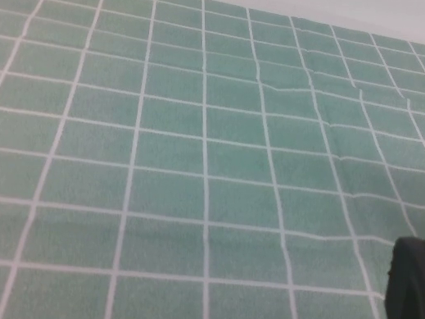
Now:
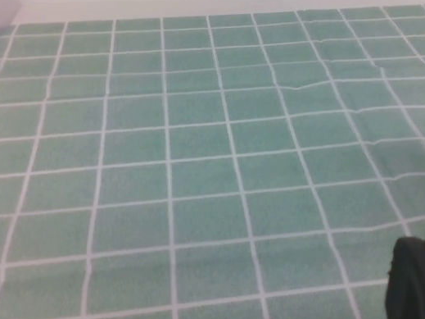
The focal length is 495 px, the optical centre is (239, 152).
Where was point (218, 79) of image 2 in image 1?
[202, 62]
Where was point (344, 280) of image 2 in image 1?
[288, 281]
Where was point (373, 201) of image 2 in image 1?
[329, 212]
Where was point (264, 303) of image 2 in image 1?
[206, 287]
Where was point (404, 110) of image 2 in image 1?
[373, 134]
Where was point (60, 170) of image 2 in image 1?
[21, 110]
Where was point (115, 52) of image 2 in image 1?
[102, 8]
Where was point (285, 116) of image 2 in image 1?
[261, 112]
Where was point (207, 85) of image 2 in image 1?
[191, 65]
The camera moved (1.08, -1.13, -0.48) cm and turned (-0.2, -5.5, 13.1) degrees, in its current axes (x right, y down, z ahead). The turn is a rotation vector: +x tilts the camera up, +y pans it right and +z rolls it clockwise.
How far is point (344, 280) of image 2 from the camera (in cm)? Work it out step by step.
In image 1: (288, 281)
Lens distortion: small
Corrected for the turn = (288, 281) rotated by (0.2, 5.5, -13.1) degrees = (365, 261)
Parallax in x = 365 − 344 = 21 px
Pixels from centre = 365 − 239 = 126 px
Depth = (focal length × move right − pixels from centre × move ahead) / parallax = (495 × 1.08 − 126 × (-0.48)) / 21 = (534.6 − (-60.48)) / 21 = 595.08 / 21 = 28.3 cm
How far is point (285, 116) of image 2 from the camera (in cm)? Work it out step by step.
In image 1: (261, 112)
Lens distortion: small
Corrected for the turn = (261, 112) rotated by (0.2, 5.5, -13.1) degrees = (299, 101)
Parallax in y = 101 − 116 = -15 px
Pixels from centre = 101 − 152 = -51 px
Depth = (focal length × move down − pixels from centre × move ahead) / parallax = (495 × (-1.13) − (-51) × (-0.48)) / (-15) = (-559.35 − 24.48) / (-15) = -583.83 / (-15) = 38.9 cm
